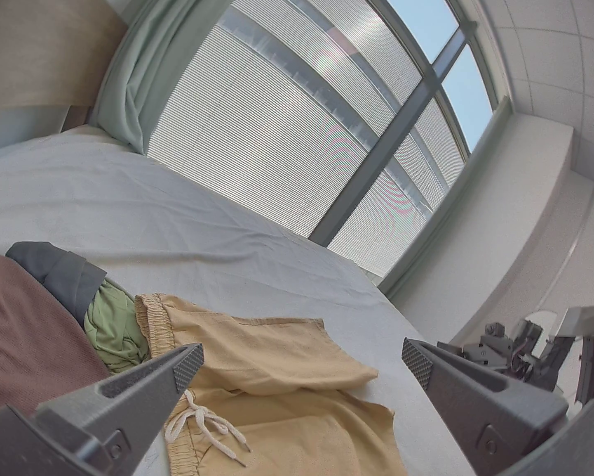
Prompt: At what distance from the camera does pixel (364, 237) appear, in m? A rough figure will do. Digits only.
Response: 1.75

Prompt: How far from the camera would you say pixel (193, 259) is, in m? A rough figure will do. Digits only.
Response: 0.48

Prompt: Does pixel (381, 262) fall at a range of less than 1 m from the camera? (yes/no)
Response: No.

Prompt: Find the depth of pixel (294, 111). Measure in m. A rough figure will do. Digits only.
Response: 1.13

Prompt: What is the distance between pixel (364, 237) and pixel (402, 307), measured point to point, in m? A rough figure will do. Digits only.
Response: 0.88

